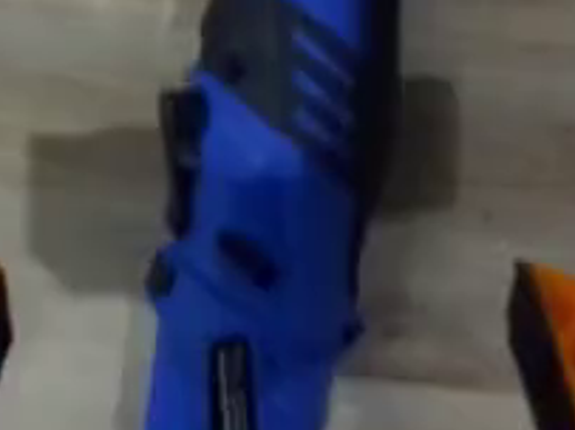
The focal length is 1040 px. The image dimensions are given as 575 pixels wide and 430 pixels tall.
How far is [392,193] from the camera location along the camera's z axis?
291 millimetres

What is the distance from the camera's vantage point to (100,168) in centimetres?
28.6

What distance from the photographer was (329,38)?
0.803 ft

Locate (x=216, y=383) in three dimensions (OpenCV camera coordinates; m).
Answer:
(-0.018, 0.042, 0.255)

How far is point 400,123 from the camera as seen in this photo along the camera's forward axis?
28.7 centimetres

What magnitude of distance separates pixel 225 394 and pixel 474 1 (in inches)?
4.85

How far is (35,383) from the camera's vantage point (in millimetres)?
299

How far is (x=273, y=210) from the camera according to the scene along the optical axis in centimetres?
25.1

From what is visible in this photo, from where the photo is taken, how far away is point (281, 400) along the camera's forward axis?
25.9 centimetres

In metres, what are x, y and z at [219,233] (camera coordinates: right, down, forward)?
(-0.017, 0.005, 0.253)

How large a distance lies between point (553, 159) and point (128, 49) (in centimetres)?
12.0

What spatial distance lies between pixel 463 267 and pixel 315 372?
0.199 feet

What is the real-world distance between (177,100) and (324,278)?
0.057 meters

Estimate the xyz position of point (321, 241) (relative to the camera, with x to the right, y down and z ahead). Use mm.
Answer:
(8, 7, 254)

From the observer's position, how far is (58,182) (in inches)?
11.25

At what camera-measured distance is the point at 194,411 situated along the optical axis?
260mm
